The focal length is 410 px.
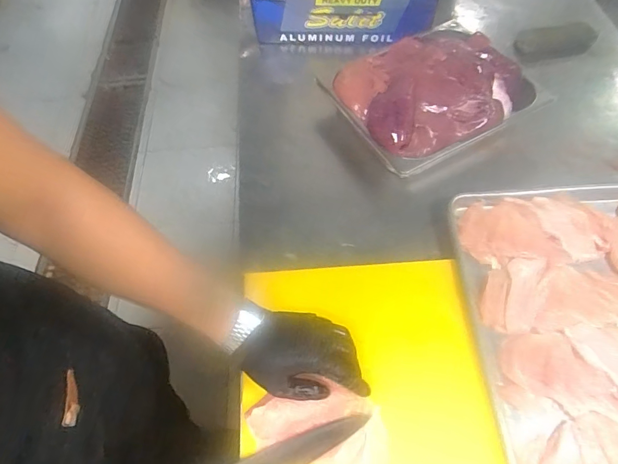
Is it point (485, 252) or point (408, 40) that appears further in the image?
point (408, 40)

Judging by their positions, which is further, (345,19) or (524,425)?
(345,19)

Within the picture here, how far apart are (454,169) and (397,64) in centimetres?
20.6

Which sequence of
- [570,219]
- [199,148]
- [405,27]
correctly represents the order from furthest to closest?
[199,148] → [405,27] → [570,219]

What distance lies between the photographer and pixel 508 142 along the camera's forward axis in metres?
0.71

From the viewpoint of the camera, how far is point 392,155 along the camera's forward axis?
2.055 ft

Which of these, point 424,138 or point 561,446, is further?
point 424,138

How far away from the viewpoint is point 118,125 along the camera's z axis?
189.0 centimetres

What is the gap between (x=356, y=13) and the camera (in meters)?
0.80

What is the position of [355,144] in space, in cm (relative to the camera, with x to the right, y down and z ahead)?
(7.9, -14.9, 69.2)

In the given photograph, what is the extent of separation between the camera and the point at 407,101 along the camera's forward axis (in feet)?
2.15

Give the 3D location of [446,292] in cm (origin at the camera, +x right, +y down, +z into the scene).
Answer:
(18.9, 8.3, 55.9)

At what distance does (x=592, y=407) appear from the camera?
482mm

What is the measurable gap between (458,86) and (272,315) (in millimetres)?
466

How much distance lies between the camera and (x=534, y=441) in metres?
0.47

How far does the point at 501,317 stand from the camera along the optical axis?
544 mm

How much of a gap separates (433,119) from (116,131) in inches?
66.37

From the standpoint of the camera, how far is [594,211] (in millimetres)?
629

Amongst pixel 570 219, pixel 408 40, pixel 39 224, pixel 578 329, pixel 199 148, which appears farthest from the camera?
pixel 199 148

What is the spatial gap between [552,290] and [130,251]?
0.54 metres

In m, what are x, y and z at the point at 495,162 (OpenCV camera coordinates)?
(0.325, -0.120, 0.708)

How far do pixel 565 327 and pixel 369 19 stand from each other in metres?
0.65

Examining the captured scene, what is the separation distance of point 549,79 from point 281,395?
0.80 metres
